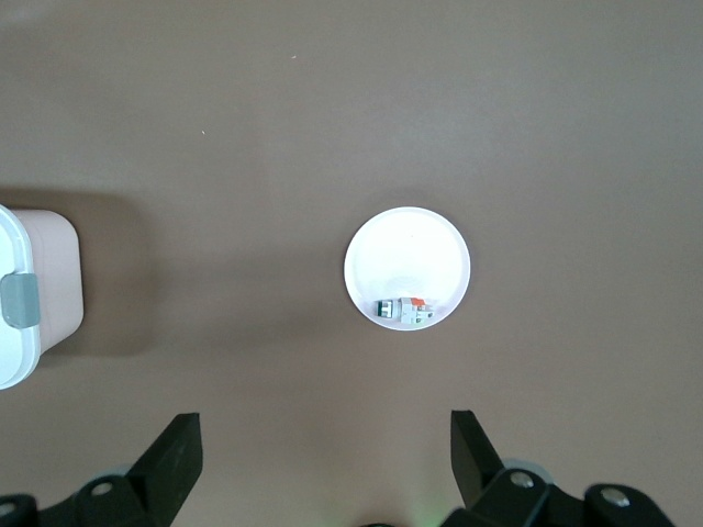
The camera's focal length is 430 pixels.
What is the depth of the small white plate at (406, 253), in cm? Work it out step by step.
True size ≈ 18.5 cm
Edges: (344, 268), (469, 268)
Size in pixels = 469 - 344 = 125 px
Depth = focal length * true size / size in pixels = 430 * 18.5 / 125 = 63.6 cm
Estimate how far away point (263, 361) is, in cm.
67.2
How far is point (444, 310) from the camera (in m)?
0.638
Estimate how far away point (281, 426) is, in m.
0.691
